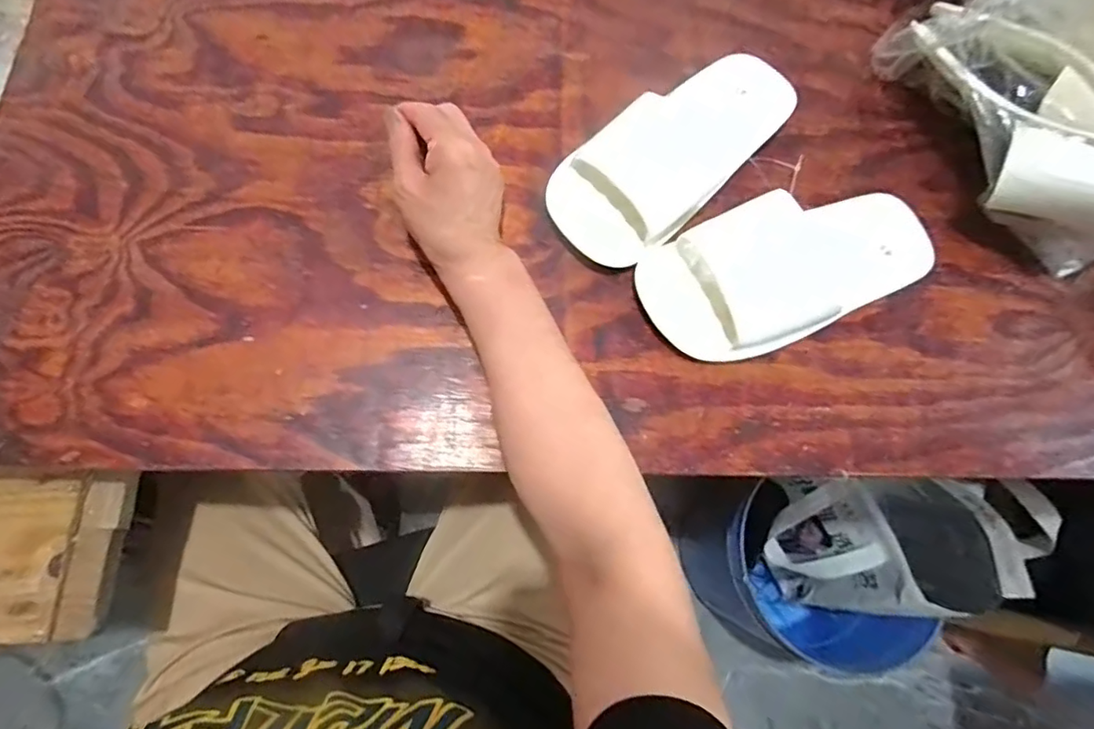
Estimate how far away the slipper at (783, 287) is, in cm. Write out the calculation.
Edges: (656, 328), (906, 204)
Actual size across the view ~ 20.4 cm
Size in pixels = sqrt((906 - 656)**2 + (328 - 204)**2) = 279 px
Focal length ~ 560 px
Distance from the camera = focal length * actual size / size in pixels = 560 * 20.4 / 279 = 40.9 cm
